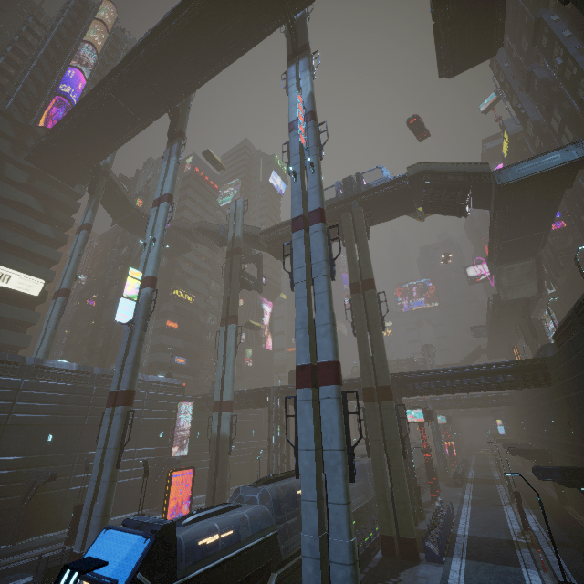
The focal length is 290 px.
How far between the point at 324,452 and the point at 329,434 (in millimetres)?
711

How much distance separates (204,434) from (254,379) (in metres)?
30.0

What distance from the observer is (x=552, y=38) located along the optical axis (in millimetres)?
29906

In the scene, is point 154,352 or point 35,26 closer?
point 154,352

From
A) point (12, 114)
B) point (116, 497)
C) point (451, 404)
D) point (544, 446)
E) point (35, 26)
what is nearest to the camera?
point (116, 497)

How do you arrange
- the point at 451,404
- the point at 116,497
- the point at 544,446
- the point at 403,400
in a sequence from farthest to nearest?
the point at 403,400 > the point at 451,404 > the point at 544,446 > the point at 116,497

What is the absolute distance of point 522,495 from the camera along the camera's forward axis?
33.2 metres

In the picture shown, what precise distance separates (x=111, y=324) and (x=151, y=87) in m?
33.7

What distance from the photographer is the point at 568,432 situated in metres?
23.6

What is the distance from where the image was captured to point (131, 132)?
119 feet

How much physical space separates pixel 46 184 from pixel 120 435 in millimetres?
40571

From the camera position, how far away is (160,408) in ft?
118

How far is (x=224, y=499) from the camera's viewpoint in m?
25.4

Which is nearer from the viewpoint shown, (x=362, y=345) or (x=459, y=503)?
(x=362, y=345)

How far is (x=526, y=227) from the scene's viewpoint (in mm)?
30969

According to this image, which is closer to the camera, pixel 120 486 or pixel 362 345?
pixel 362 345

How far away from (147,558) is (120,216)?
1888 inches

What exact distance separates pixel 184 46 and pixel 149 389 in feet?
122

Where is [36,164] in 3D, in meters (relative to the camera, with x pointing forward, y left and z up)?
(39.44, 34.57, 17.19)

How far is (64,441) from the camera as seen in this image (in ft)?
88.7

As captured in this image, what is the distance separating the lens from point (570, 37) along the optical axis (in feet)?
92.7

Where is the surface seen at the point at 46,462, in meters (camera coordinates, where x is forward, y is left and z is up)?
(25.45, 21.36, -14.83)

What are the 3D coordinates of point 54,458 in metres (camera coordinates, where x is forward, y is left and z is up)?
(25.95, 21.13, -14.80)
